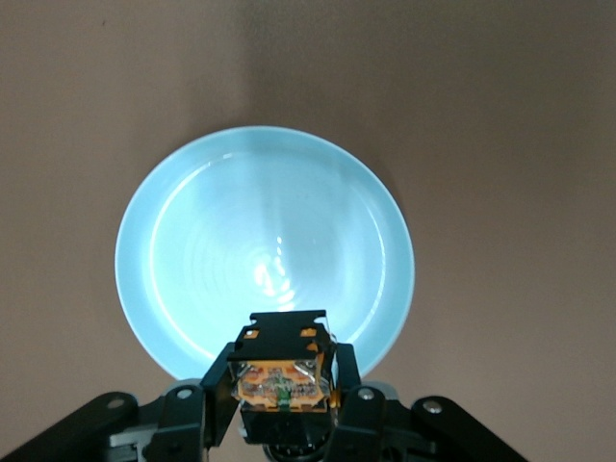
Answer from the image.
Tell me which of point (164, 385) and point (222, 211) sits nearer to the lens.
Point (222, 211).
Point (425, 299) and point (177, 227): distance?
Around 17.3 cm.
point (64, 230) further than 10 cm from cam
Yep.
